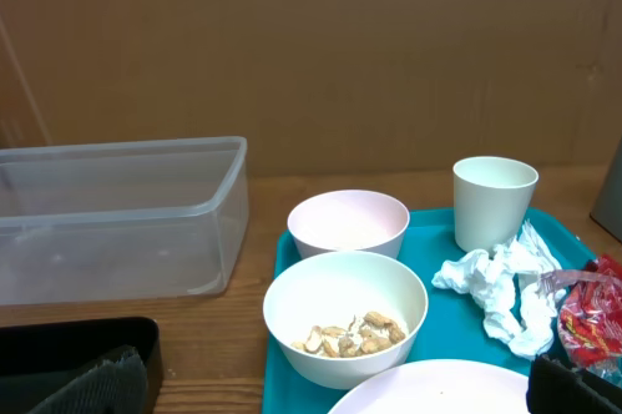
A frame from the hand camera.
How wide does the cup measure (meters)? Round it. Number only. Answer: 0.06
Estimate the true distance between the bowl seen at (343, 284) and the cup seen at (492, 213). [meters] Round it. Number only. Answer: 0.15
